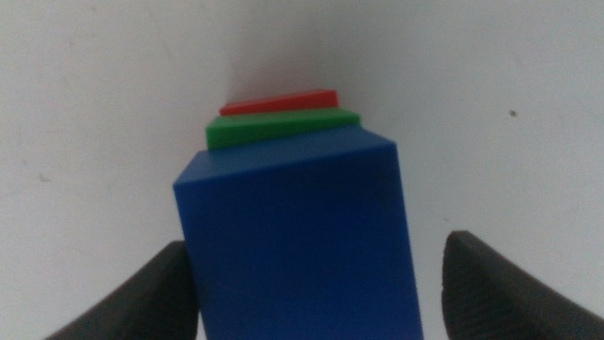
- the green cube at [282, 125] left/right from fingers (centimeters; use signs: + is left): +1.3
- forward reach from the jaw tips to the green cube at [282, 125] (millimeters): 69
